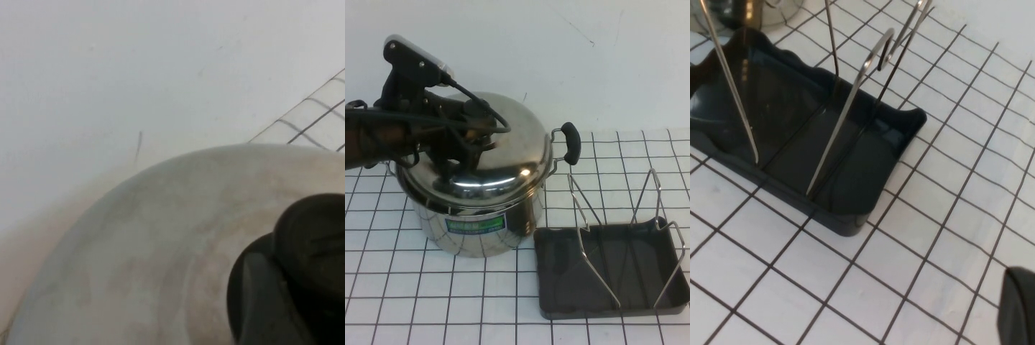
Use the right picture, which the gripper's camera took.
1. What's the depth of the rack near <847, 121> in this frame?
About 0.420 metres.
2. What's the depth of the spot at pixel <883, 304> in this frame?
About 0.327 metres.
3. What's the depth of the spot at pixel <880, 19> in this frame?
About 0.532 metres.
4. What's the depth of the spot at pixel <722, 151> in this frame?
About 0.355 metres.
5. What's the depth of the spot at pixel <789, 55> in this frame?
About 0.445 metres.
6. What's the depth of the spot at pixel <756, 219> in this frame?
About 0.339 metres.
